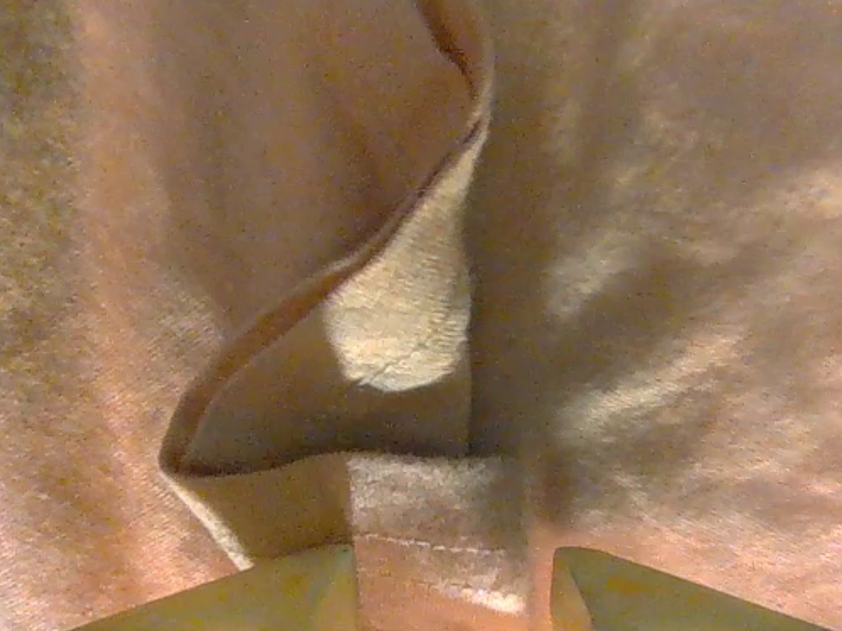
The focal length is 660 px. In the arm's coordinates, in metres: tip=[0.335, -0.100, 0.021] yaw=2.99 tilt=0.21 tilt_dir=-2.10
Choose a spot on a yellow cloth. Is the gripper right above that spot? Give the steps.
Yellow cloth: pixel (475, 254)
Spot straight below the gripper: (452, 574)
Offset right in the image ≈ 0.004 m
Offset up in the image ≈ 0.045 m
Image right, in the arm's axes = (cos(yaw), sin(yaw)) = (cos(2.99), sin(2.99)) = (-0.989, 0.151)
Image up, in the arm's axes = (-sin(yaw), cos(yaw)) = (-0.151, -0.989)
Move = offset right × image right + offset up × image up = 0.004 × (-0.989, 0.151) + 0.045 × (-0.151, -0.989) = (-0.011, -0.044) m
Target = tip + move = (0.335, -0.100) + (-0.011, -0.044) = (0.324, -0.144) m
Length of the move = √((-0.011)² + (-0.044)²) = 0.045 m
Lined up (within 0.02 m)? 0.045 ≥ 0.02, so no
